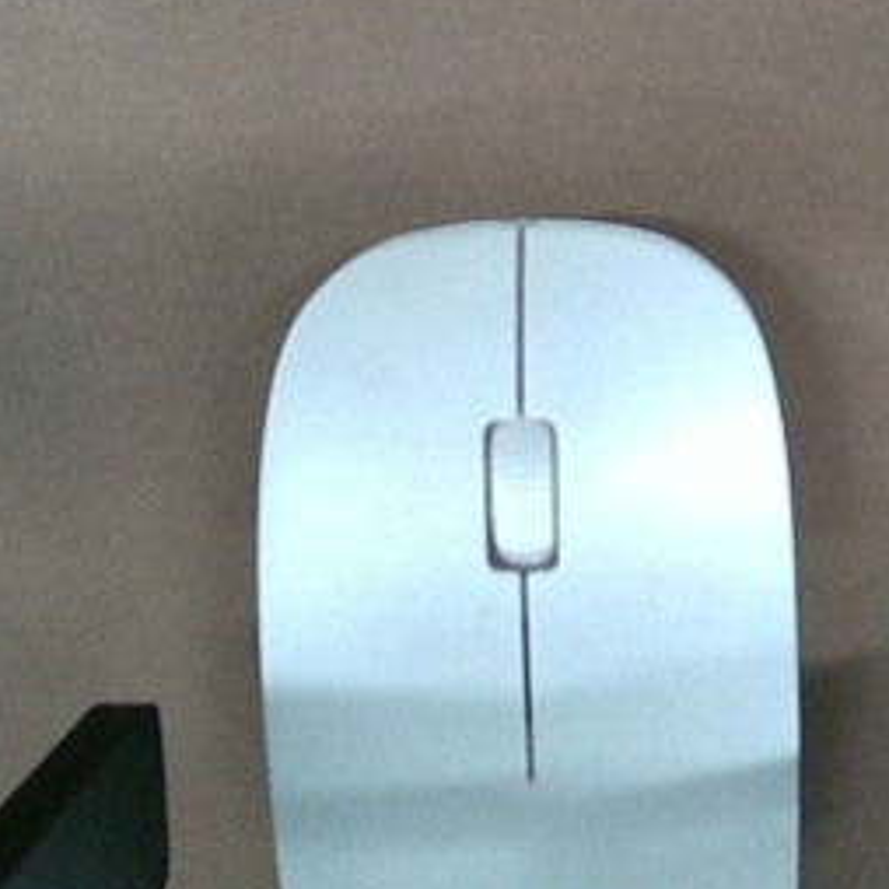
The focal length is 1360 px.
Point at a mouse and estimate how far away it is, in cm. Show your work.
Position in the image: (533, 628)
Edges: (260, 670), (795, 652)
Size in the image = sqrt((795 - 260)**2 + (670 - 652)**2) = 535 px
Physical size ~ 5.6 cm
Depth = focal length * physical size / size in the image = 1360 * 5.6 / 535 = 14.2 cm
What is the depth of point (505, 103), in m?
0.152
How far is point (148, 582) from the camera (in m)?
0.162
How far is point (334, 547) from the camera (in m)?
0.141
